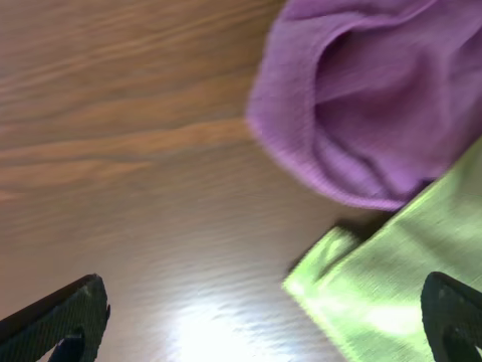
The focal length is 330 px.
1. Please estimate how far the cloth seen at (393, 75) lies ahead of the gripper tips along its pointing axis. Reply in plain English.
Approx. 3.7 inches.
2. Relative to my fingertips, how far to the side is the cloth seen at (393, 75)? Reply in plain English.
About 2.6 inches right, I think.
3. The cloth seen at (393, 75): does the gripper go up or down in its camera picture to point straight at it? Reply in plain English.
Go up.
